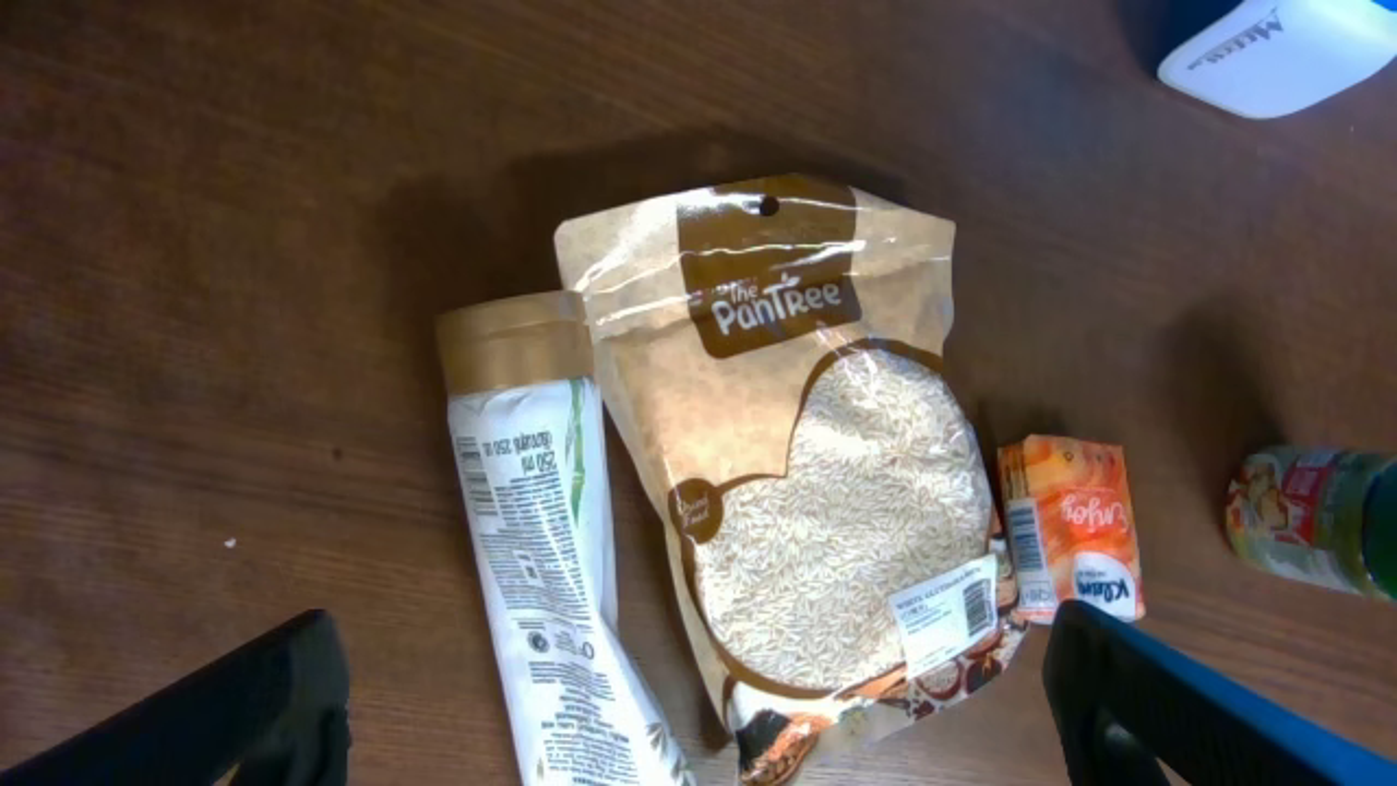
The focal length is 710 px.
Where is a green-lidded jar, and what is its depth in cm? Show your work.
Position in the image: (1312, 498)
Edges: (1309, 582), (1319, 451)
Size in pixels = sqrt((1319 - 1309)^2 + (582 - 451)^2) = 131 px
Physical size ≈ 6.2 cm
Distance = focal length * physical size / size in pixels = 710 * 6.2 / 131 = 33.6 cm
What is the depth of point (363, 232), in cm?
24.3
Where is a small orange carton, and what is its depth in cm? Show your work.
Position in the image: (1064, 490)
Edges: (1010, 537), (1133, 520)
Size in pixels = sqrt((1133 - 1010)^2 + (537 - 520)^2) = 124 px
Physical size ≈ 5.4 cm
Distance = focal length * physical size / size in pixels = 710 * 5.4 / 124 = 30.9 cm
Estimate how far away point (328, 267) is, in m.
0.24
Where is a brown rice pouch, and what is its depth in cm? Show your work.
Position in the image: (765, 284)
Edges: (734, 185), (918, 717)
Size in pixels = sqrt((918 - 734)^2 + (717 - 185)^2) = 563 px
Physical size ≈ 22.5 cm
Distance = focal length * physical size / size in pixels = 710 * 22.5 / 563 = 28.4 cm
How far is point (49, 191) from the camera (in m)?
0.22
